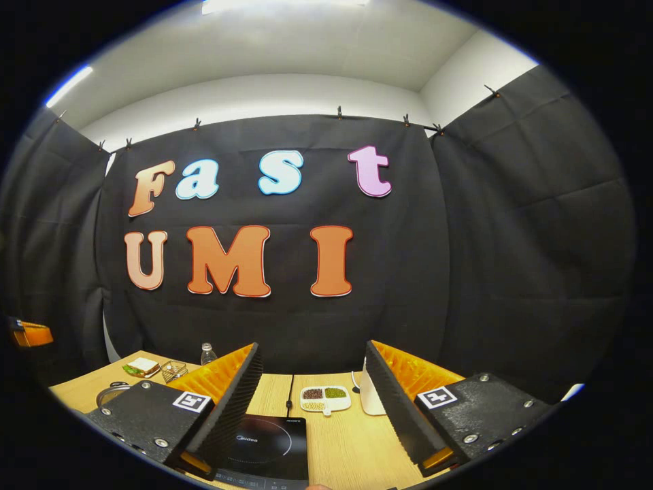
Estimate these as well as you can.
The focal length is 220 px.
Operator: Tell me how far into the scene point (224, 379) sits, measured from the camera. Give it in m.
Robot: 0.086 m
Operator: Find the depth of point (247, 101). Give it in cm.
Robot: 96.3 cm
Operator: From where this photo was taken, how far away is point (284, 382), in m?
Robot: 0.622 m
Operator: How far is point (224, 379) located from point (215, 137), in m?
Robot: 1.121 m
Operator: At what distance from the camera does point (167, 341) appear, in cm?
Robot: 69.2 cm
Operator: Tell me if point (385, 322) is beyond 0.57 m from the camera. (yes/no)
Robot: yes
